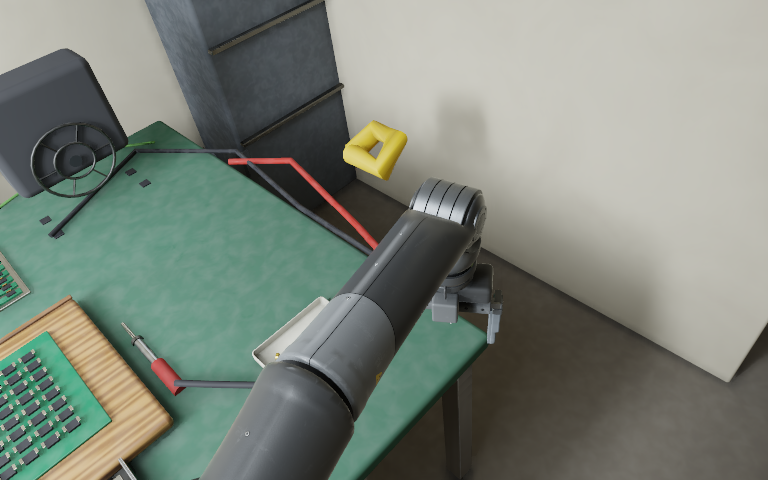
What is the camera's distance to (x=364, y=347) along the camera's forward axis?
0.438m

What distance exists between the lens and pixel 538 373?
2011mm

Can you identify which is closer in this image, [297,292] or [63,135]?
[297,292]

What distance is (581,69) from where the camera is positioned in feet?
5.260

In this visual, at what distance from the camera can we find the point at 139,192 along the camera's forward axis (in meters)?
1.802

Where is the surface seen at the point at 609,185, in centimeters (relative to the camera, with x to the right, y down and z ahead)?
(72.1, -17.4, 177.2)

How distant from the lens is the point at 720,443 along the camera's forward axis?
1769mm

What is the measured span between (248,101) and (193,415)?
136.4 cm

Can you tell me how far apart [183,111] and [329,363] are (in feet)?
7.373

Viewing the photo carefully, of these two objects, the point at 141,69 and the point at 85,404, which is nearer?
the point at 85,404

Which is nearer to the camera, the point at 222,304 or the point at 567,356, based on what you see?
the point at 222,304

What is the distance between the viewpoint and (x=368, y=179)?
2827 millimetres

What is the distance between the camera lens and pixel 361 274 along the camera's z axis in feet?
1.632

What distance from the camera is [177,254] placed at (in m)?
1.577

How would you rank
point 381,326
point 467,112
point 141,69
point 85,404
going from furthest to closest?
1. point 141,69
2. point 467,112
3. point 85,404
4. point 381,326

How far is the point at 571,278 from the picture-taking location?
2161 mm

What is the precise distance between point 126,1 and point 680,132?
1923 millimetres

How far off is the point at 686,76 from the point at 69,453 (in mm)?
1667

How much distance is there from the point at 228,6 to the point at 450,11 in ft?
2.573

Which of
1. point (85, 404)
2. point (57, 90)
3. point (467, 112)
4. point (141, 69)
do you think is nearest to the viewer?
point (85, 404)

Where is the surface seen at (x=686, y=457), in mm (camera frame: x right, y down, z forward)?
(955, 687, 1750)

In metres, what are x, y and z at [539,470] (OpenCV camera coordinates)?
(0.497, 0.736, 1.771)

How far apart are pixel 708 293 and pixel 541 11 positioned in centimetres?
101.2
